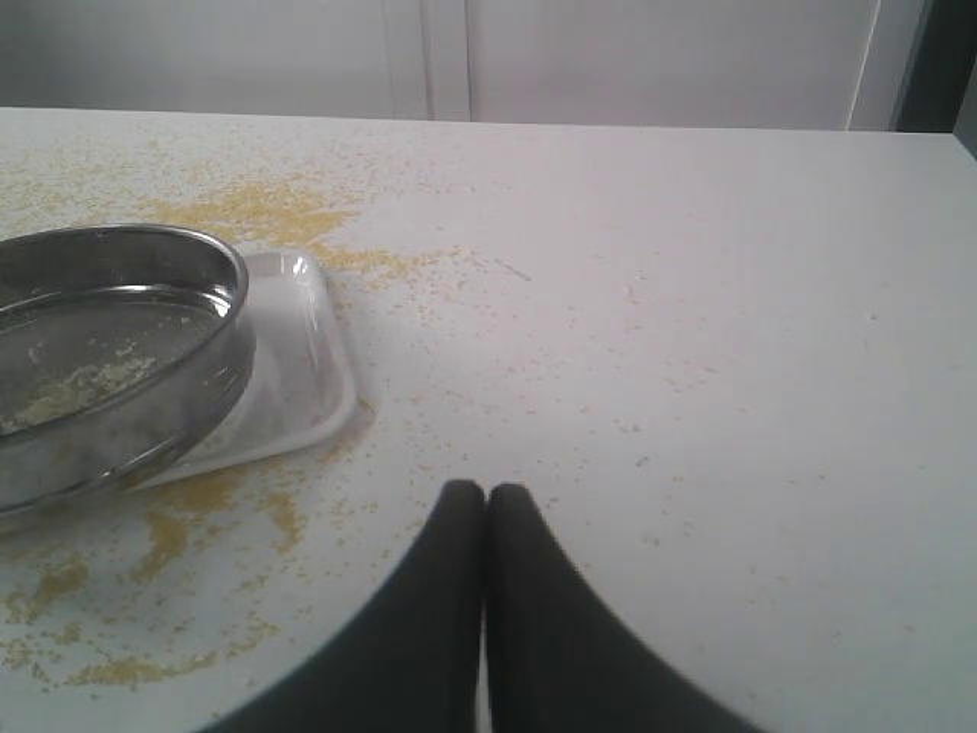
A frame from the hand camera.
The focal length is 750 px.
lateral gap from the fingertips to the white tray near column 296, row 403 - 0.09 m to the left
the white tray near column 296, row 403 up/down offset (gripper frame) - 0.10 m down
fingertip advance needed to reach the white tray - 0.25 m
